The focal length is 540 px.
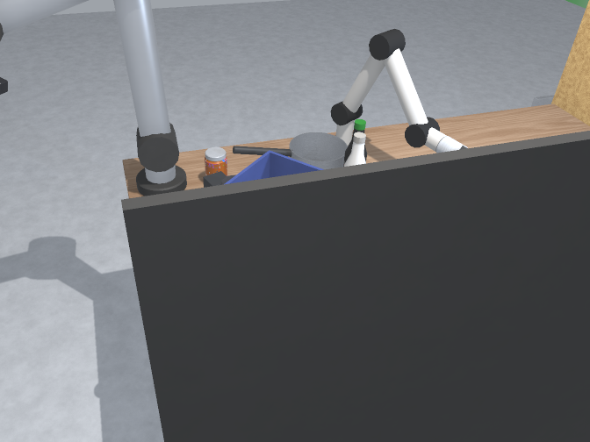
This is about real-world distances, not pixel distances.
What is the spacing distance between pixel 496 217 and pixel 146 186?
3.281ft

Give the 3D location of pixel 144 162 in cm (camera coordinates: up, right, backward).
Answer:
(15.5, -39.8, -142.7)

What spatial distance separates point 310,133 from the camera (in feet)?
5.389

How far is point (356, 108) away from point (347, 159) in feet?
0.757

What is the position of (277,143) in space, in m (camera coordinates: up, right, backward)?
(0.254, -0.056, -1.776)

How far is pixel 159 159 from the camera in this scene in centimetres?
143.3

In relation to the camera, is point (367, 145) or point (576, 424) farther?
point (367, 145)

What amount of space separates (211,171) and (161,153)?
15.8 cm

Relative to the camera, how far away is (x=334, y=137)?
163.3cm

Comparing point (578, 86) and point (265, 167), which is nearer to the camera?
point (265, 167)

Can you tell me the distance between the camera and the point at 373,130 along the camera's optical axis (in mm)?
1878

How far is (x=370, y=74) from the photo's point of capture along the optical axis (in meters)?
1.514

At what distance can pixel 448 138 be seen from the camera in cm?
147.0

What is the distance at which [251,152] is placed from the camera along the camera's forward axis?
59.51 inches

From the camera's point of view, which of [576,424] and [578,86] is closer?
[576,424]

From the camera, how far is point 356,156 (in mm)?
1381

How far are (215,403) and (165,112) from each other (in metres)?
0.833
